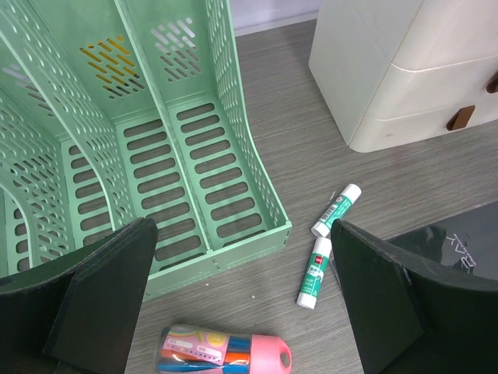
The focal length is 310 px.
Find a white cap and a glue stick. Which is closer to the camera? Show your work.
White cap: at (306, 300), depth ≈ 33.2 cm
Glue stick: at (352, 192), depth ≈ 38.1 cm
Compare the depths: 33.2 < 38.1
Answer: white cap
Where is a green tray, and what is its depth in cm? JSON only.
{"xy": [123, 118], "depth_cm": 44.0}
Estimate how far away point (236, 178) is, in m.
0.411
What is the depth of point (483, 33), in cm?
26.1
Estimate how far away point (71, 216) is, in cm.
38.8
